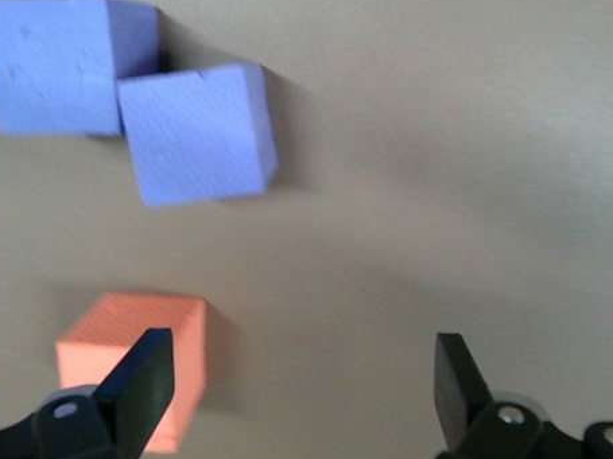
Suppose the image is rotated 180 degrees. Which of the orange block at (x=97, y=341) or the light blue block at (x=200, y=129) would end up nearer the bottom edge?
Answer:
the light blue block
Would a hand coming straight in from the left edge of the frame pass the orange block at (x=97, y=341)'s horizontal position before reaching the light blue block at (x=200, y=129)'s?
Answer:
yes
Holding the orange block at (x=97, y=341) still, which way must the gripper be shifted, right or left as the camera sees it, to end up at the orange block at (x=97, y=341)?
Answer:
left
